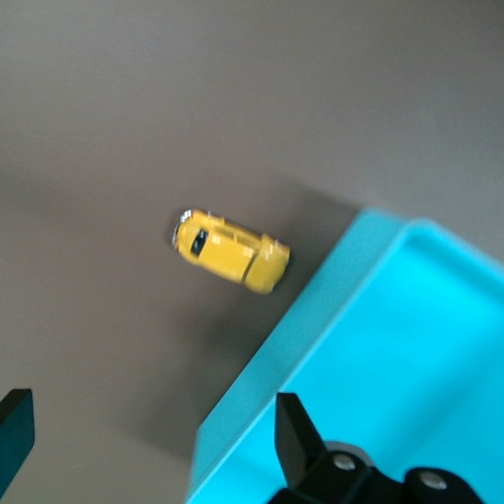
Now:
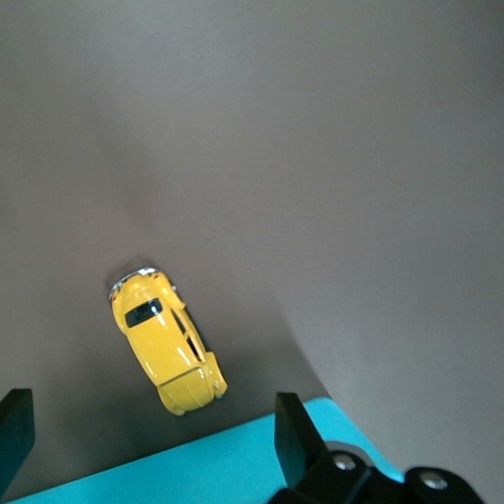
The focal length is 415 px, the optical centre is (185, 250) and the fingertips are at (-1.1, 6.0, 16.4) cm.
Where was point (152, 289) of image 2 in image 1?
[195, 224]
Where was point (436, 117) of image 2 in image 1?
out of view
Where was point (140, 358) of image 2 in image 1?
[218, 272]
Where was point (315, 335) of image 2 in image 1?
[325, 177]
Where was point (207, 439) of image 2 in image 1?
[301, 294]
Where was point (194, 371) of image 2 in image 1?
[257, 254]
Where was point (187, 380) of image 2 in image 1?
[258, 265]
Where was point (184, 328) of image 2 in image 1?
[232, 233]
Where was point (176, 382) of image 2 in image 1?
[251, 272]
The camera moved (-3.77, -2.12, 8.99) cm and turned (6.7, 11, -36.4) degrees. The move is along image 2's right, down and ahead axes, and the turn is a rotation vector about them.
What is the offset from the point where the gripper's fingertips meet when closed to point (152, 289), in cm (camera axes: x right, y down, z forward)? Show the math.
Same point in image 1: (195, 224)
Lens distortion: small
Without the rotation = (195, 224) rotated by (-6.7, -11, 36.4) degrees = (119, 256)
Parallax in x = 119 − 152 = -33 px
Pixels from centre = 119 − 185 = -66 px
Depth = (focal length × move right − pixels from centre × move ahead) ÷ parallax = (415 × (-3.77) − (-66) × 8.99) ÷ (-33) = (-1564.55 − (-593.34)) ÷ (-33) = -971.21 ÷ (-33) = 29.4 cm
Right of the camera = (x − centre x) × depth ÷ focal length = (152 − 185) × 29.4 ÷ 415 = -2.3 cm
Down from the camera = (y − centre y) × depth ÷ focal length = (289 − 250) × 29.4 ÷ 415 = 2.8 cm
Offset = (right, down, depth) − fingertips = (-2.3, 2.8, 29.4) − (-1.1, 6.0, 16.4) = (-1.2, -3.2, 13.0) cm
Between the fingers? no
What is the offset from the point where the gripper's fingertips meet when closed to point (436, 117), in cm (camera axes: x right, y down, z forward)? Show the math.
Same point in image 1: out of view, so can't triangulate
Depth by eye ≈ 28.5 cm
Right of the camera ≈ 17.5 cm
Down from the camera ≈ -9.2 cm
Offset = (right, down, depth) − fingertips = (17.5, -9.2, 28.5) − (-1.1, 6.0, 16.4) = (18.6, -15.2, 12.1) cm
Between the fingers? no
